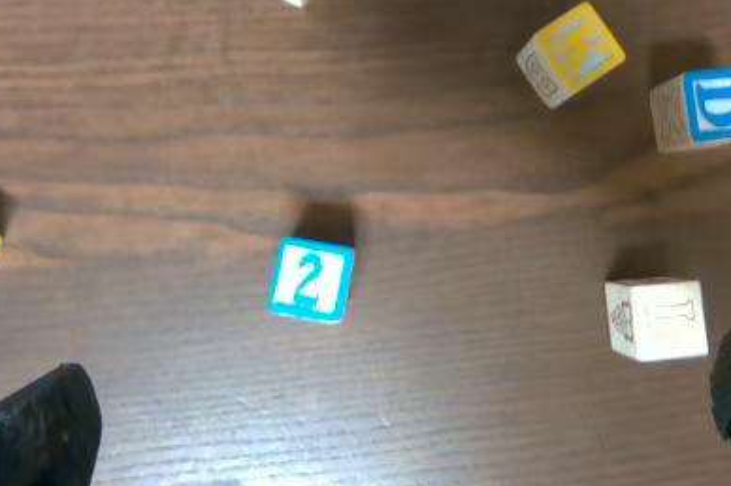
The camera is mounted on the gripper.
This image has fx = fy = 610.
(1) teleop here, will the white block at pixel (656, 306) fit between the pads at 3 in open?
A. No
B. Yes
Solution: B. Yes
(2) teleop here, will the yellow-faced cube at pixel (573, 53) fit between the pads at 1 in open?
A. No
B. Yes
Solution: A. No
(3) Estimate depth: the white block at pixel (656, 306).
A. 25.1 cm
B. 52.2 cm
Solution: A. 25.1 cm
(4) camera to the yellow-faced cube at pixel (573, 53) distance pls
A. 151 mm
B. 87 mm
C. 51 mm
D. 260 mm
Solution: D. 260 mm
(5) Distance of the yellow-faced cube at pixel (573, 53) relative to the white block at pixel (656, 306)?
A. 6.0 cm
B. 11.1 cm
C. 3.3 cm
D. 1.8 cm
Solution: B. 11.1 cm
